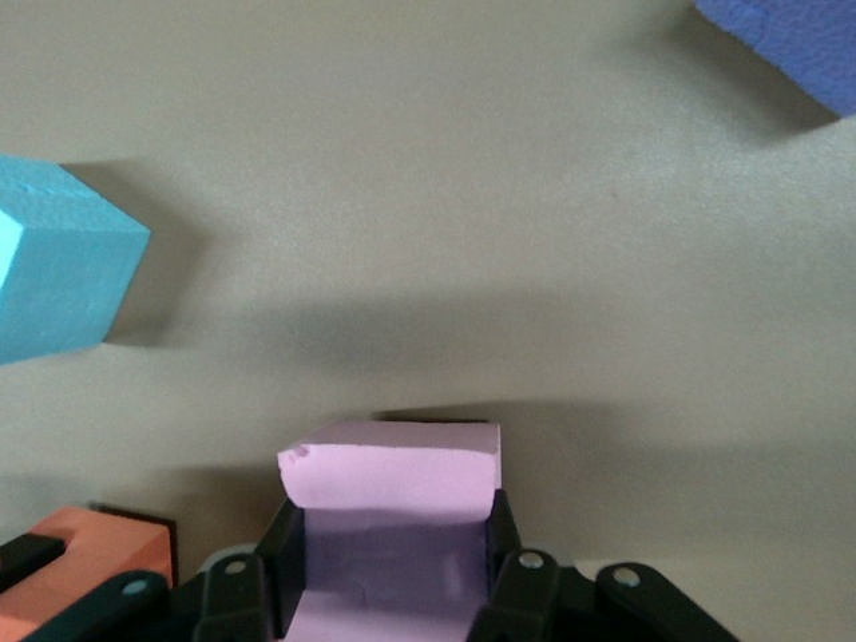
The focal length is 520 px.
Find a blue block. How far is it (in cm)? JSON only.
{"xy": [72, 250], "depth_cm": 19.4}
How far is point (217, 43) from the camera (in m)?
0.207
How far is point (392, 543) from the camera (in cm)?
13.8
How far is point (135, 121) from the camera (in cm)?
22.1
